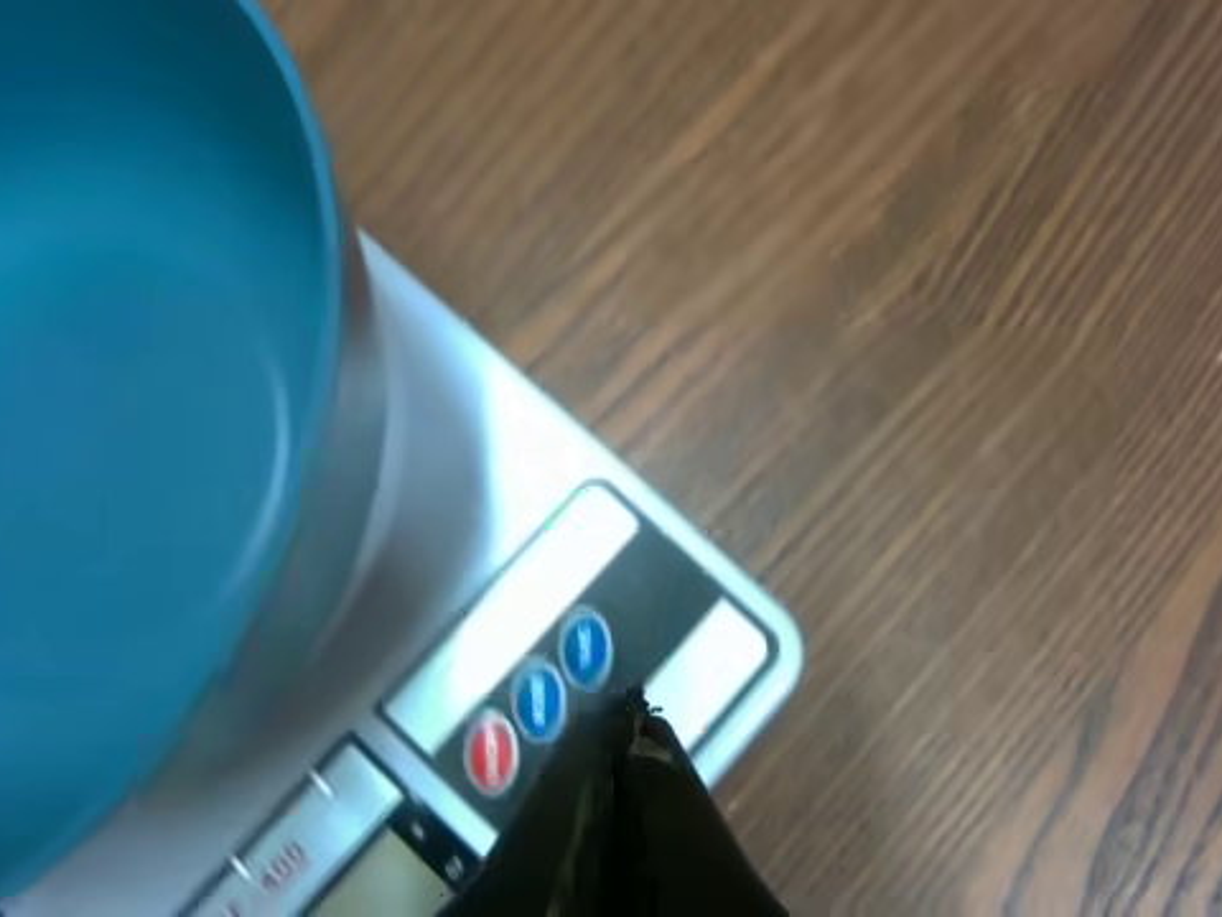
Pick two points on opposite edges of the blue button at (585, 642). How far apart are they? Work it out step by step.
Real span ≈ 1.7 cm
Opposite edges: (585, 607), (585, 689)
Span in the image = 689 - 607 = 82 px
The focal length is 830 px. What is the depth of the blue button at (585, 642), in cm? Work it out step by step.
Distance from the camera = focal length * real span / span in the image = 830 * 1.7 / 82 = 17.2 cm
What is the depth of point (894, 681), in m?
0.186
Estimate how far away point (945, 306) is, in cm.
20.7
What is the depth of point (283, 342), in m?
0.167
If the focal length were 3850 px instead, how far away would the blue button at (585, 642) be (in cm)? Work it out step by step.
Distance from the camera = focal length * real span / span in the image = 3850 * 1.7 / 82 = 79.8 cm
